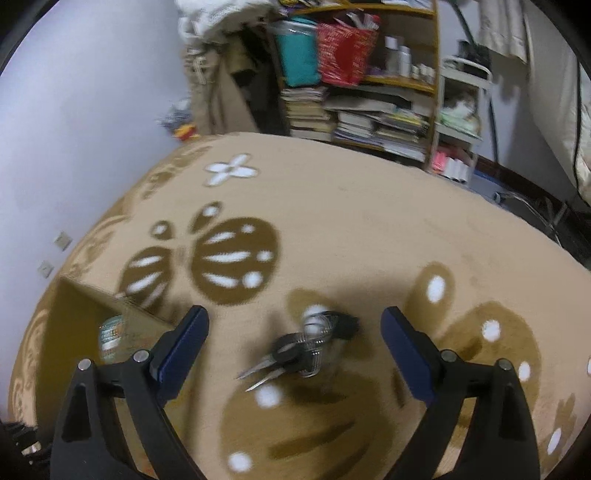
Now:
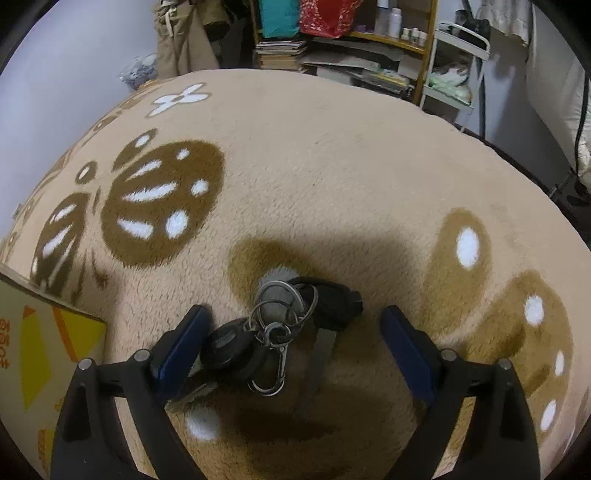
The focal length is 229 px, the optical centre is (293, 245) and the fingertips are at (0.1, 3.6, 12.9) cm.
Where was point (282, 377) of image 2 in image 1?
[316, 366]
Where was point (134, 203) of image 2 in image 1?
[217, 262]
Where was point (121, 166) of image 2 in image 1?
[197, 231]
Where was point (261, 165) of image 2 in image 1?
[304, 241]
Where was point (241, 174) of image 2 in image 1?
[292, 247]
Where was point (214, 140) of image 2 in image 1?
[271, 220]
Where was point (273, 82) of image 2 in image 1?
[305, 155]
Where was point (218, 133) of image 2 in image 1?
[272, 213]
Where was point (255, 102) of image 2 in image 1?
[294, 182]
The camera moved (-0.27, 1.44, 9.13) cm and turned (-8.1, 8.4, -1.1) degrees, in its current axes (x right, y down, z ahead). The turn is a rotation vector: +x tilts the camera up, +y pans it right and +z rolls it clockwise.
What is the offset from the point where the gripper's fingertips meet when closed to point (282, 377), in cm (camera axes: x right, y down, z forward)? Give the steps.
Match in image 1: (316, 366)
Lens distortion: too large to triangulate
Depth ≈ 9.0 cm
Right of the camera ≈ -0.5 cm
Down from the camera ≈ 5.9 cm
Offset = (right, down, depth) - fingertips = (-0.5, 5.9, 9.0) - (0.1, 3.6, 12.9) = (-0.6, 2.3, -3.9) cm
Would the fingertips close on that exact spot? maybe
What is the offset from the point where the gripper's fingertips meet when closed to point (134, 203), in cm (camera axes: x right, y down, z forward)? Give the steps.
Match in image 1: (217, 262)
Lens distortion: too large to triangulate
Depth ≈ 13.5 cm
Right of the camera ≈ -11.6 cm
Down from the camera ≈ -3.1 cm
Offset = (right, down, depth) - fingertips = (-11.6, -3.1, 13.5) - (0.1, 3.6, 12.9) = (-11.7, -6.7, 0.6) cm
Would the fingertips close on that exact spot? no
